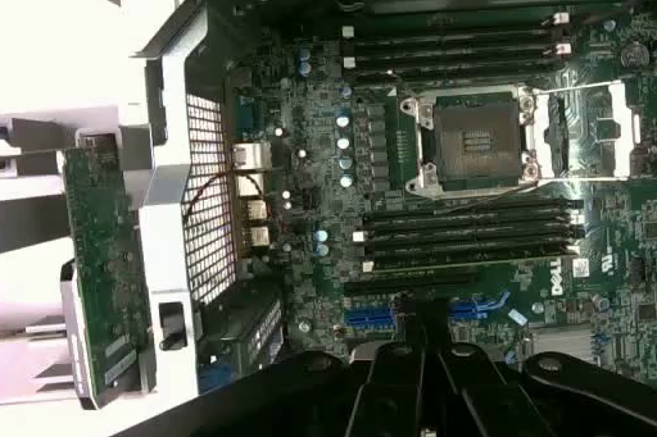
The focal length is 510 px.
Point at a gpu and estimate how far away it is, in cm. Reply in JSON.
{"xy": [107, 274], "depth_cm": 31.1}
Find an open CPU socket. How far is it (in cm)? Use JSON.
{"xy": [472, 141], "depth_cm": 35.0}
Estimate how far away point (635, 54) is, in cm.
34.8
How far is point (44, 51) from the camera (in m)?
0.37
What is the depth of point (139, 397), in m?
0.34
